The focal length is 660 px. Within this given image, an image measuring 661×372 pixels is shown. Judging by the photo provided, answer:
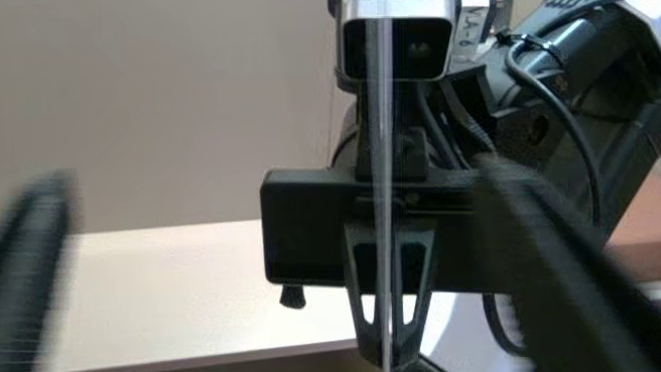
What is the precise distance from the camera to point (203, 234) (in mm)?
1316

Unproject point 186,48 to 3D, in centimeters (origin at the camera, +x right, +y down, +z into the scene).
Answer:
(-27.1, -25.7, 121.4)

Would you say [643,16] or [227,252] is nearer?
[643,16]

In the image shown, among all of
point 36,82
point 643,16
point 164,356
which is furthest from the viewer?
point 36,82

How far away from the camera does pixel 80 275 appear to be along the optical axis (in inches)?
43.37

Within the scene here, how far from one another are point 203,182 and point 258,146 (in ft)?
0.441

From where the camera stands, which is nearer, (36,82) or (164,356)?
(164,356)

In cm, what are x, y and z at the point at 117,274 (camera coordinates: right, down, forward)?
(-38.1, 15.8, 112.8)

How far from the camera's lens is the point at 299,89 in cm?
133.0

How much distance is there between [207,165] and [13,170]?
1.230ft

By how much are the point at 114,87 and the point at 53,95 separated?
0.112m

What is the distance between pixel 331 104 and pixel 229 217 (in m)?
0.311

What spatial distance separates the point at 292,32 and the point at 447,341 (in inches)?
36.28

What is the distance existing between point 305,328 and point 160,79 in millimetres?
540

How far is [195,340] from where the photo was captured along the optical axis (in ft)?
3.198

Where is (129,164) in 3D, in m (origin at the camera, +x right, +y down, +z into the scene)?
(-0.394, -0.042, 1.245)

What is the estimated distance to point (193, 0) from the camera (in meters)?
1.190

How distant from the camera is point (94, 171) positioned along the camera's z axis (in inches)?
48.21

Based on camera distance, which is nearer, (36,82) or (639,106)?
(639,106)

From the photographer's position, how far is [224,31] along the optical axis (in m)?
1.232

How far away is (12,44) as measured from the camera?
109.5 cm

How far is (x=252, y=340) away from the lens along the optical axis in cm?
99.4

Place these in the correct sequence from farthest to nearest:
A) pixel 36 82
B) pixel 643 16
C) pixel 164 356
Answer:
pixel 36 82, pixel 164 356, pixel 643 16
